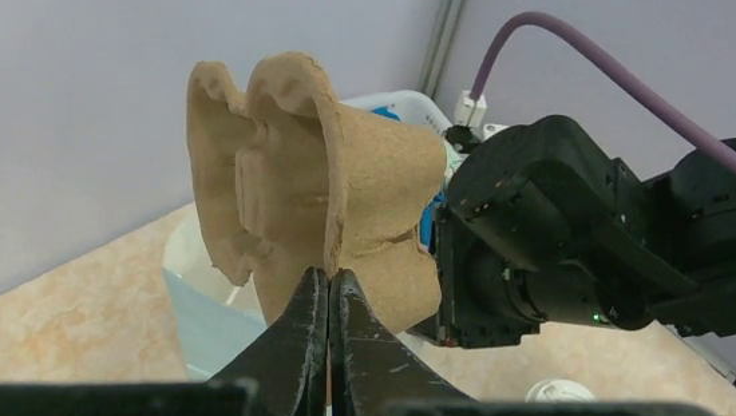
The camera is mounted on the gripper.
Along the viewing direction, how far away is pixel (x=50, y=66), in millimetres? 556 millimetres.
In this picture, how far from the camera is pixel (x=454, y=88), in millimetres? 1037 millimetres.
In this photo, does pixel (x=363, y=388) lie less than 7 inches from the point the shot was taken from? Yep.
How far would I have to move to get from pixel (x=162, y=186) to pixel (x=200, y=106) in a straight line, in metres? 0.624 metres.
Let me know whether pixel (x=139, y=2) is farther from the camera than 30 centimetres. Yep.
